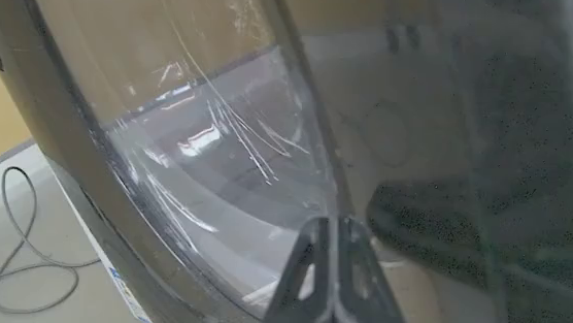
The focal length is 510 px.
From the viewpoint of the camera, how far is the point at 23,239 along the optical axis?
968mm

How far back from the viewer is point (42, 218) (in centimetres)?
101.5

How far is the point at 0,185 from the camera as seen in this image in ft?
3.586

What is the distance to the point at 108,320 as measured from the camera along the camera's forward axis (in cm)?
76.7

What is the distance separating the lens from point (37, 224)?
39.35 inches

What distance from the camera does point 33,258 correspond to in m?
0.917

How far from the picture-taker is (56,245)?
0.941 meters
